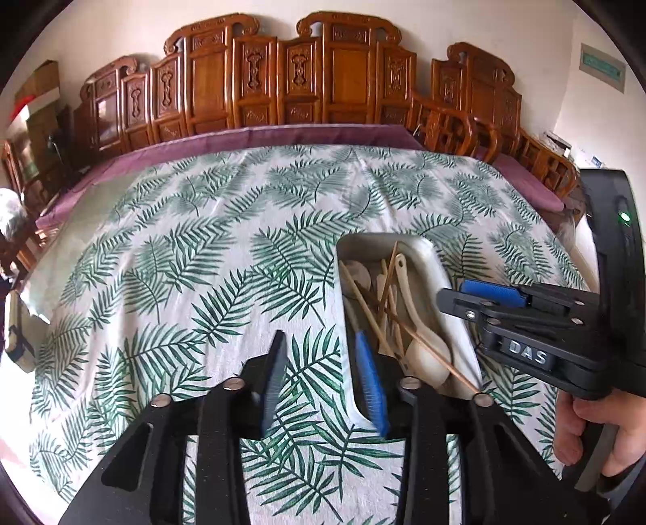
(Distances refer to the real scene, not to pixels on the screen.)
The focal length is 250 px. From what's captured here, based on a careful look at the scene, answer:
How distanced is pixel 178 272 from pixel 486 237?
51.7 centimetres

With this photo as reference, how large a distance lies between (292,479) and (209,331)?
0.594 ft

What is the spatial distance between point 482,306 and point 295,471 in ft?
0.67

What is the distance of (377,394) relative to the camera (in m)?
0.08

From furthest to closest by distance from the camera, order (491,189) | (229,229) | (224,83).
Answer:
(224,83)
(491,189)
(229,229)

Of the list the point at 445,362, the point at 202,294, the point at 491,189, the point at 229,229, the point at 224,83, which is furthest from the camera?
the point at 224,83

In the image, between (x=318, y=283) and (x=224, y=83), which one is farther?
(x=224, y=83)

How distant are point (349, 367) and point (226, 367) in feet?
0.43

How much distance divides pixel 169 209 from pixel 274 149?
30.3 centimetres

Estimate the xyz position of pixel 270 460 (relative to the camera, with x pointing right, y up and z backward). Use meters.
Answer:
(-0.047, -0.168, -0.175)

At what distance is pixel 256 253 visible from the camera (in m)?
0.33

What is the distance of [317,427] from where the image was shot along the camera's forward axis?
7.84 inches

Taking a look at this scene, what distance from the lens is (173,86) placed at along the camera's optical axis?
2.711 ft

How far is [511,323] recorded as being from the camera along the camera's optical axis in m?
0.11

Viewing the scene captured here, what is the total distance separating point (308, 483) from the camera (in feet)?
0.54

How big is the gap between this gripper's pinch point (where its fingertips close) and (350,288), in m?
0.16

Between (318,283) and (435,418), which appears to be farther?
(318,283)

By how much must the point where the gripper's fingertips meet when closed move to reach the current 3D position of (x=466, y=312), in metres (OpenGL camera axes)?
(0.098, 0.009, -0.016)

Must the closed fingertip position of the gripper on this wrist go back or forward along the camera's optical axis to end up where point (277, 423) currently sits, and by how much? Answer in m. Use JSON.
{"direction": "forward", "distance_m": 0.069}

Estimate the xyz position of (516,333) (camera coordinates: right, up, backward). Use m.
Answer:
(0.106, -0.032, -0.102)

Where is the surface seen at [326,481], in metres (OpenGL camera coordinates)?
(0.003, -0.184, -0.165)

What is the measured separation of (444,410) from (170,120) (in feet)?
4.88

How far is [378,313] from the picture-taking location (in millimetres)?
269

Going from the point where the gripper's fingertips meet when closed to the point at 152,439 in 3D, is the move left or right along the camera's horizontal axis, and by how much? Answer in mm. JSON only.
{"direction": "left", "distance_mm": 53}

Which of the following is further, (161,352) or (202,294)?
(202,294)

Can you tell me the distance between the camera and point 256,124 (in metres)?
1.05

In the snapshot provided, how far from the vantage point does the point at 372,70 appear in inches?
35.29
